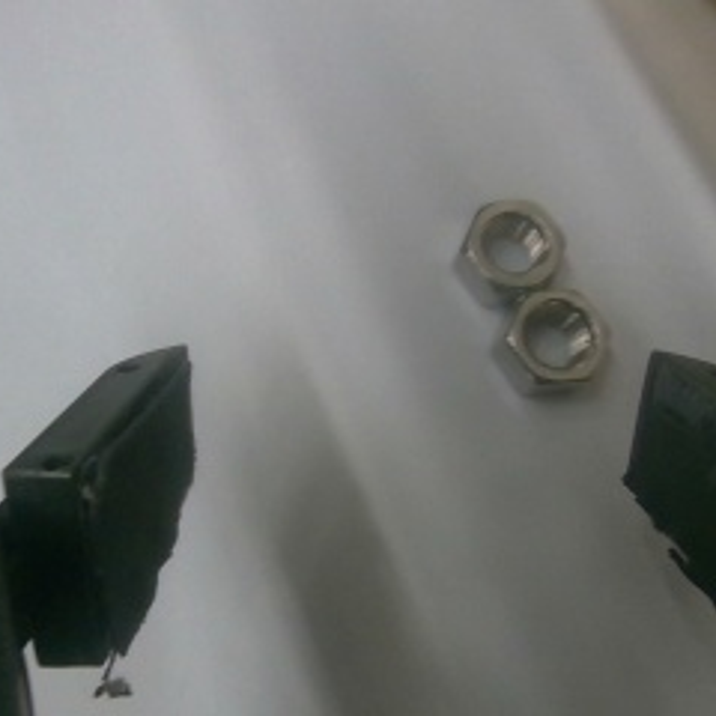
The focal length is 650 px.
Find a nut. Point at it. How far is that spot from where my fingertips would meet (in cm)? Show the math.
Where the fingertips would meet: at (399, 395), depth ≈ 11.2 cm
Nut: at (514, 246), depth ≈ 14.9 cm
Ahead = object depth - fingertip depth = 14.9 - 11.2 = 3.7 cm
Right of the fingertips ≈ 2.9 cm
Down from the fingertips ≈ -3.2 cm
Total distance = √(ahead² + right² + down²) = √(3.7² + 2.9² + (-3.2)²) = 5.7 cm
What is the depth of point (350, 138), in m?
0.158
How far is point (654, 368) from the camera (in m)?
0.093
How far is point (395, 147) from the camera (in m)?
0.157
